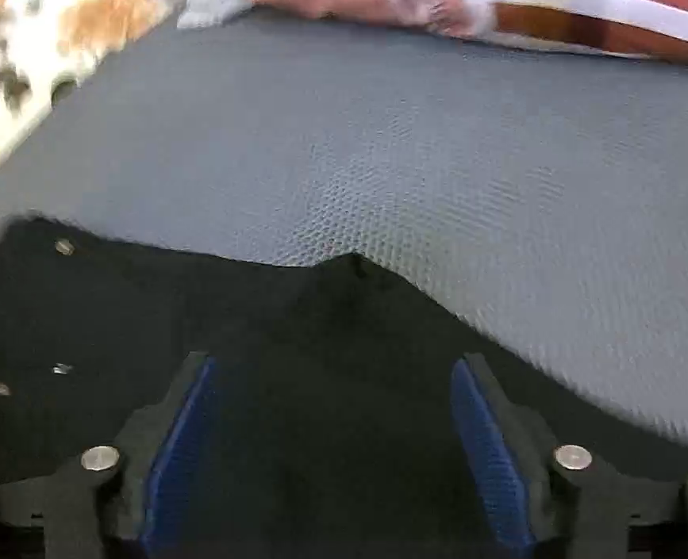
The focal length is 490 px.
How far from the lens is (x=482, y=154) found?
0.295 meters

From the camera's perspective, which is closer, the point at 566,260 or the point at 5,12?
the point at 566,260

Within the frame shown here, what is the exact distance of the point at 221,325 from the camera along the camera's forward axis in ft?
0.782

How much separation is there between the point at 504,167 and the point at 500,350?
0.127 metres

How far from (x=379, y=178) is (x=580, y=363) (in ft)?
0.565

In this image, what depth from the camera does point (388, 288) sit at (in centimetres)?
22.9

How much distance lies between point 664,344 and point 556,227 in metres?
0.089

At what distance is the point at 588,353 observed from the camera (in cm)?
20.4

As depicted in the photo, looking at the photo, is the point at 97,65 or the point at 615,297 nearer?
the point at 615,297

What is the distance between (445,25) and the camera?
1.251ft

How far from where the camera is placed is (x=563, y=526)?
0.213 ft

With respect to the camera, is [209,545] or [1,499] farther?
[209,545]

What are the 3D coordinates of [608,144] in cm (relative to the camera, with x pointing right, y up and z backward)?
(16.8, 8.2, -26.8)

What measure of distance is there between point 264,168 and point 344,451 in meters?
0.227

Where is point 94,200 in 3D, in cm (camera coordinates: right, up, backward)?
(-23.0, 6.9, -40.4)

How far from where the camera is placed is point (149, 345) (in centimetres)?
24.6

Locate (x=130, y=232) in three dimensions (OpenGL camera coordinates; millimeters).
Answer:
(-168, 35, -357)

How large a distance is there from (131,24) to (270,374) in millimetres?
741

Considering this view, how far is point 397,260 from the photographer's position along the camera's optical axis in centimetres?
26.8

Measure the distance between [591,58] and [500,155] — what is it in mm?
136

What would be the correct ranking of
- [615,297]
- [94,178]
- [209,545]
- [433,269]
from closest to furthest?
[209,545] → [615,297] → [433,269] → [94,178]

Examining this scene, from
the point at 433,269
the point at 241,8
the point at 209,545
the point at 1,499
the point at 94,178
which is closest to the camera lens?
the point at 1,499

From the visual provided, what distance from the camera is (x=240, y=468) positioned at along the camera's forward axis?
204mm
